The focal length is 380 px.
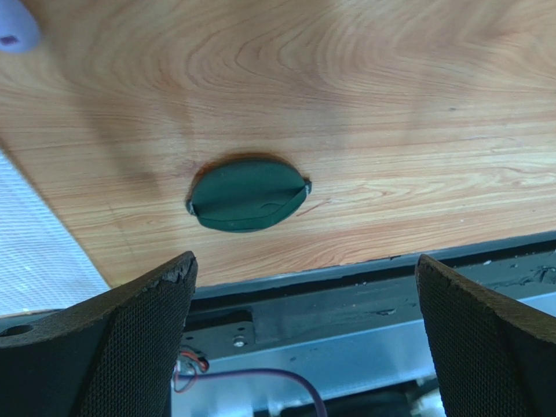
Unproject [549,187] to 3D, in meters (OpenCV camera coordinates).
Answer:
(0.174, -0.014, 0.226)

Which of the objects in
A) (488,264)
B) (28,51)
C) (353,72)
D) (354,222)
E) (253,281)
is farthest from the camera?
(488,264)

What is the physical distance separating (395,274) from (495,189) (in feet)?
0.37

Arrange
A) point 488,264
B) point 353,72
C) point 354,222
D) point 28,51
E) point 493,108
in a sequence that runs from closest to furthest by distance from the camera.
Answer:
1. point 28,51
2. point 353,72
3. point 493,108
4. point 354,222
5. point 488,264

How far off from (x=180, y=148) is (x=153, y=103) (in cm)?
2.3

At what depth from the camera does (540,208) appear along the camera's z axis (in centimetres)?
24.6

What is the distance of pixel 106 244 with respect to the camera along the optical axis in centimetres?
19.6

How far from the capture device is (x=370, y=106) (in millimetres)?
148

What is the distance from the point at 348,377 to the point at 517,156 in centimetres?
50.8

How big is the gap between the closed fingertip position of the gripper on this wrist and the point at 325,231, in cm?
7.7

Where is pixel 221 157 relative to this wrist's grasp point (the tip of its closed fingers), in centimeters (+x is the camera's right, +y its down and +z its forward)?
(-3.4, -4.2, 1.0)

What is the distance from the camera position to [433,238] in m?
0.26

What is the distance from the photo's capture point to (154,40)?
11.4cm

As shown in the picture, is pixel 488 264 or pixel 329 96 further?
pixel 488 264

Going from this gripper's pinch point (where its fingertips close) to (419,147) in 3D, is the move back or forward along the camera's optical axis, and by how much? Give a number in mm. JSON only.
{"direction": "forward", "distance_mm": 25}

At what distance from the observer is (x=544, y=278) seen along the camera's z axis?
35.8 centimetres

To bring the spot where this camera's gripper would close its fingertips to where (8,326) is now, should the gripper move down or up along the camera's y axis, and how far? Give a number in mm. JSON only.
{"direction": "down", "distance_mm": 54}

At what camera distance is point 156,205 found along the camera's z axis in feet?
0.58

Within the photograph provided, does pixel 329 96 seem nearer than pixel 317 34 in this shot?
No

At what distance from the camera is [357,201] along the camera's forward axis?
7.98 inches

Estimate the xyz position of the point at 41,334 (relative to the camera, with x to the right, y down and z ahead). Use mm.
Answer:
(-44, 23, 72)

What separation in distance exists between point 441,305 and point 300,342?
29.0cm

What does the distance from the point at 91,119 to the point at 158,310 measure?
0.07 metres

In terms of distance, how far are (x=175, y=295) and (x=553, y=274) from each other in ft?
1.27

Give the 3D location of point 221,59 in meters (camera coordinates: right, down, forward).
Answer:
(-0.018, -0.048, 0.123)

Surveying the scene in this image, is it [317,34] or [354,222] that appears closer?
[317,34]

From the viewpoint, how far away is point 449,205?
8.80 inches
